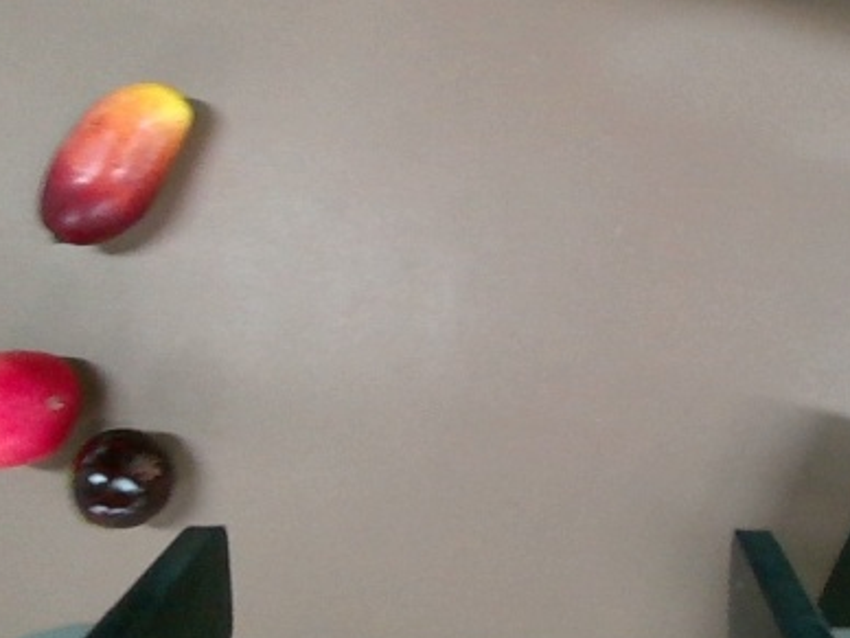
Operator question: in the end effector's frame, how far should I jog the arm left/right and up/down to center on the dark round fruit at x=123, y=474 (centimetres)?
Left: 23.8 centimetres, down: 10.2 centimetres.
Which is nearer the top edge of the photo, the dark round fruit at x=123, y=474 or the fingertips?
The dark round fruit at x=123, y=474.
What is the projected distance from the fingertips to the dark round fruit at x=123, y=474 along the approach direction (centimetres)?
Approximately 33.9 centimetres.
